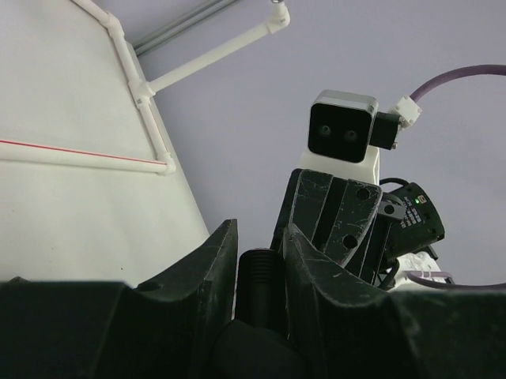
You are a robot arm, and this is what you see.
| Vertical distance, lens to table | 309 mm |
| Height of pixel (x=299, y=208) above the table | 293 mm |
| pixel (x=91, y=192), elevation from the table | 0 mm |
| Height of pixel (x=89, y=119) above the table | 0 mm |
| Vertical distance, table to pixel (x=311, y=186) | 305 mm |
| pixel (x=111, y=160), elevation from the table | 20 mm |
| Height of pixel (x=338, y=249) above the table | 306 mm |
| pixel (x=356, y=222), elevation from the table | 322 mm |
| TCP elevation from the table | 275 mm |
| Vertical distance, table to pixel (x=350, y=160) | 337 mm |
